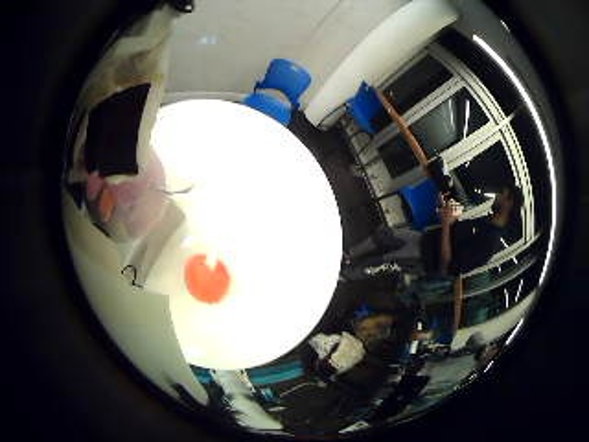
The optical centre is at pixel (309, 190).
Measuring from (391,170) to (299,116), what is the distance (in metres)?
1.921

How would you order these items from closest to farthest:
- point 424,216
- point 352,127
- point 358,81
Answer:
1. point 424,216
2. point 358,81
3. point 352,127

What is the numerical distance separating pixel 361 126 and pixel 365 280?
185.2 cm

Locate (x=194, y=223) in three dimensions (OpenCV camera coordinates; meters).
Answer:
(-0.347, 0.102, 0.313)

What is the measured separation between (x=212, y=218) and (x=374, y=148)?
2.834 m

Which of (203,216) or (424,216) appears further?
(424,216)

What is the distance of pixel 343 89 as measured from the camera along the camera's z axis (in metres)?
1.713

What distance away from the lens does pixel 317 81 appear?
1.681m

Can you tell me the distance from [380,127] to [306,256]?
277.4 cm

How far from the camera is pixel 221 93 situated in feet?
4.185

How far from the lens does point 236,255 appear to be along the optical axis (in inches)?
13.84

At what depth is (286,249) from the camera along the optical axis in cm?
44.5

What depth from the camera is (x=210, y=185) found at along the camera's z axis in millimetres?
384

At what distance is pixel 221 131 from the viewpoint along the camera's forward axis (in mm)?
473

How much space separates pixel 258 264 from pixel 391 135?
2768 millimetres

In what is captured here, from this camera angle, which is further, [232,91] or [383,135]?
[383,135]

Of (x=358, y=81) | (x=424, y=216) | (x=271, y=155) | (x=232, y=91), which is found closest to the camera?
(x=271, y=155)

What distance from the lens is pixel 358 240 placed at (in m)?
1.723

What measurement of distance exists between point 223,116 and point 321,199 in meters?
0.586

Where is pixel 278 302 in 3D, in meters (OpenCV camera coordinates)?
(-0.109, 0.363, 0.349)

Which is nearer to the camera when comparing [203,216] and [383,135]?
[203,216]

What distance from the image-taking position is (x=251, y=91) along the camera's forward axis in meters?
1.470

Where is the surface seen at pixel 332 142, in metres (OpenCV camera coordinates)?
(0.343, -0.820, 2.368)
